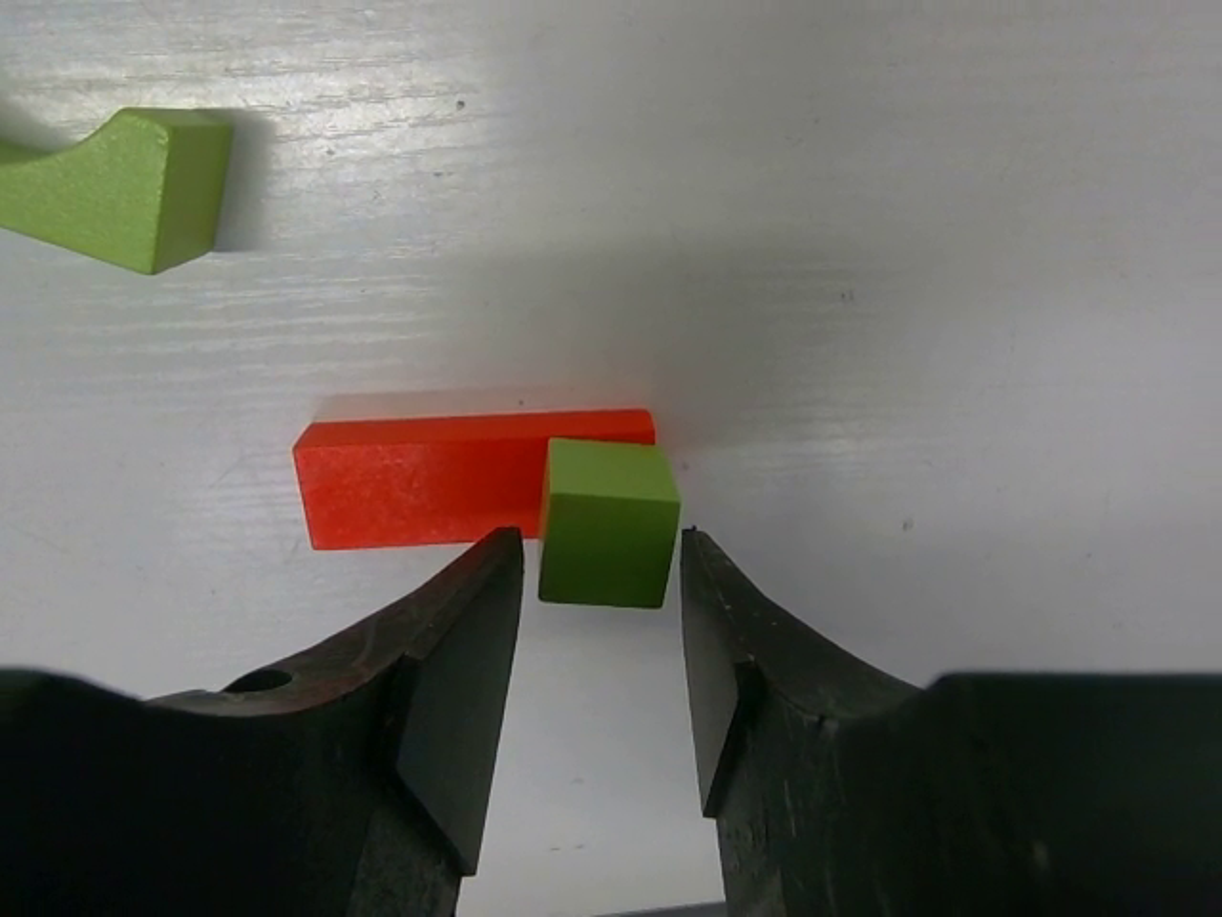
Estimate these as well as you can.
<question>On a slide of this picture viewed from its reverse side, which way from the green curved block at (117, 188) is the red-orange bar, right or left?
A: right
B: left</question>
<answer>B: left</answer>
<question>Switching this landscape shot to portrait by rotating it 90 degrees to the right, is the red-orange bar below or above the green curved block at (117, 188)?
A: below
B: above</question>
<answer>A: below</answer>
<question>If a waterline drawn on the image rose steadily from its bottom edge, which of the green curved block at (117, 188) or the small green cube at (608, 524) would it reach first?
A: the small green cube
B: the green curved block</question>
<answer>A: the small green cube</answer>
